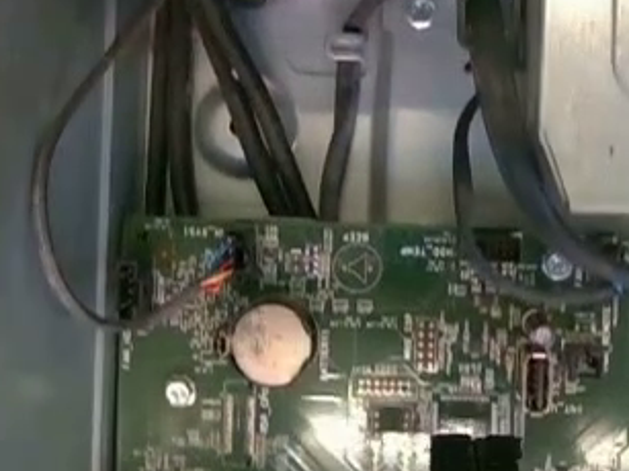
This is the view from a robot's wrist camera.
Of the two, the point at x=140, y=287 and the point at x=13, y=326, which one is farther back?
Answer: The point at x=140, y=287.
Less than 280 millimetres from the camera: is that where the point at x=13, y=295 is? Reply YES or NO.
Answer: YES.
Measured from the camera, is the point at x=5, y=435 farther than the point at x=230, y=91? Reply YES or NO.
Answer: NO.
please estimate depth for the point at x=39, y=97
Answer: Around 172 millimetres.
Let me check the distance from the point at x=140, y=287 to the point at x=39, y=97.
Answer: Around 57 millimetres.
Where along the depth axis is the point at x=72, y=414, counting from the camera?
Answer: Around 202 millimetres.
